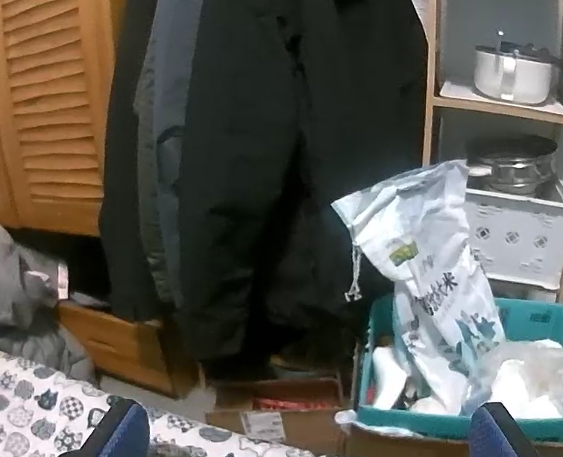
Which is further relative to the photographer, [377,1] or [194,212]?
[377,1]

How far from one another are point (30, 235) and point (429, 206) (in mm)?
993

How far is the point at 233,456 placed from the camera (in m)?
0.469

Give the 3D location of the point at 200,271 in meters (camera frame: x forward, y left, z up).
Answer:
(0.670, 0.120, -0.062)

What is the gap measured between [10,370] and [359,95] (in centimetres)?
69.0

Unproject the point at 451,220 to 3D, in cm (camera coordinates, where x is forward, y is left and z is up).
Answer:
(66.0, -25.4, 1.6)

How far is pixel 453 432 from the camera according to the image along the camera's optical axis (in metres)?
0.538

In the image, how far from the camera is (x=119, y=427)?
93 millimetres

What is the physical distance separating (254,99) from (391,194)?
0.225m

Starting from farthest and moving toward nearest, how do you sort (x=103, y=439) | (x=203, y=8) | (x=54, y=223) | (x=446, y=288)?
(x=54, y=223), (x=446, y=288), (x=203, y=8), (x=103, y=439)

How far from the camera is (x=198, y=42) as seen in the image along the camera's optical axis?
0.616 meters

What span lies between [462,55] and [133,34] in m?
0.694

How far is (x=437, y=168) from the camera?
0.627m

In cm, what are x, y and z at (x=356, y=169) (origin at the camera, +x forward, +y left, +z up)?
(65.9, -10.8, 8.6)

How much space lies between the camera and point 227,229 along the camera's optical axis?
2.110 feet

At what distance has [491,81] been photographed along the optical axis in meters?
0.730

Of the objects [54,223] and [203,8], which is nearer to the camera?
[203,8]

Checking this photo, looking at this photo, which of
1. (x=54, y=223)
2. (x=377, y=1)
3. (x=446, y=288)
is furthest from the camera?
(x=54, y=223)

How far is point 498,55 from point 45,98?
84.5 cm

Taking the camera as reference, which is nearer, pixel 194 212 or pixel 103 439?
pixel 103 439

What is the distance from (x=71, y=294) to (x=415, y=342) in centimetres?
88.1

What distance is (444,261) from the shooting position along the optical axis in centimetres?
66.6

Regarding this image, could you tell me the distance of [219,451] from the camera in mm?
475
